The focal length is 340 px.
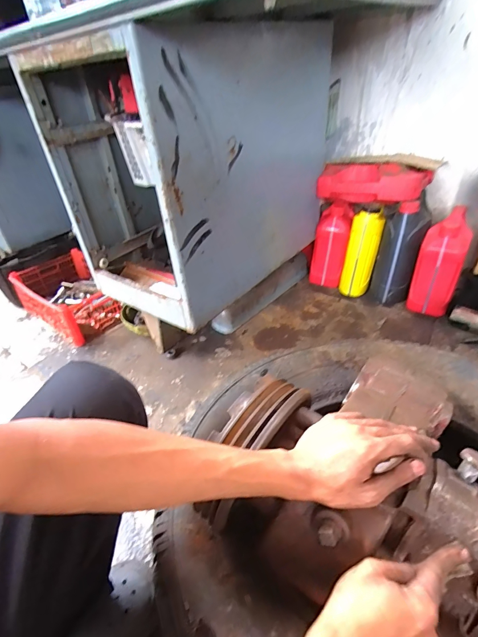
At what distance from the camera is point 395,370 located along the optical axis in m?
0.534

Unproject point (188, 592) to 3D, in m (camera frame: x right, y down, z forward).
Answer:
(-0.060, 0.331, 0.392)

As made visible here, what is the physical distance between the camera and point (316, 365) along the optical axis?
0.704 meters

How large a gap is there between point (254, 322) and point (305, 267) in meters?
0.351

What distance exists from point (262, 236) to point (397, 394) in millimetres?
567

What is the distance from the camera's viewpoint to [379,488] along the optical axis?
1.054ft

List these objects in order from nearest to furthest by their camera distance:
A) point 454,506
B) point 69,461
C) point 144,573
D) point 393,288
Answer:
point 69,461 → point 454,506 → point 144,573 → point 393,288

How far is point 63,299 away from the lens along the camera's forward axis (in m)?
1.258

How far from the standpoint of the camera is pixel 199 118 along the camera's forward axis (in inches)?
25.99

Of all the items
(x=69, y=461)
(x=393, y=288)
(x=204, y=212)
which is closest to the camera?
(x=69, y=461)

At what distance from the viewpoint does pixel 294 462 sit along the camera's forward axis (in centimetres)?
34.9

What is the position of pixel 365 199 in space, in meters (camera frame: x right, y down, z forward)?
(0.360, -0.336, 1.021)

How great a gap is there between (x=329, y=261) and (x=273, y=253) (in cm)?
30.3

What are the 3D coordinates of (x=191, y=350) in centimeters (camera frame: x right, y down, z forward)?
(-14.4, 9.9, 103.6)

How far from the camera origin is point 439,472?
375 millimetres

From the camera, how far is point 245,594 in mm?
401

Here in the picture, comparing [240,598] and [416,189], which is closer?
[240,598]

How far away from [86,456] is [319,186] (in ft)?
3.352

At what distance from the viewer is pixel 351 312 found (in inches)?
44.45

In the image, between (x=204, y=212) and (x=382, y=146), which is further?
(x=382, y=146)

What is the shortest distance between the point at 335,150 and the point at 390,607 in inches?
49.15

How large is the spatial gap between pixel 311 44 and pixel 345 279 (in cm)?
64.3

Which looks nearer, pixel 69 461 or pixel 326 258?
pixel 69 461
